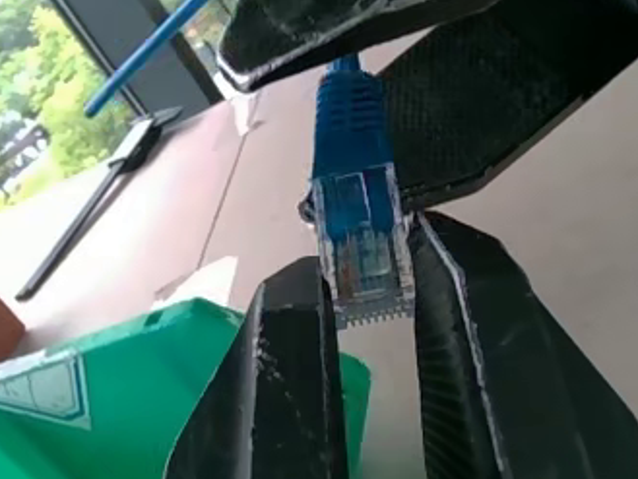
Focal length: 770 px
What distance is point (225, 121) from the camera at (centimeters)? 66.0 centimeters
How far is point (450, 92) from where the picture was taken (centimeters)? 13.4 centimeters
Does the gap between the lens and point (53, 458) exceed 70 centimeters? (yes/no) no
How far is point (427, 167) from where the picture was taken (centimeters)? 12.9 centimeters
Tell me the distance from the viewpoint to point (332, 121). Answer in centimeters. 10.3 centimeters
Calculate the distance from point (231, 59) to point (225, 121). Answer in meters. 0.576 meters
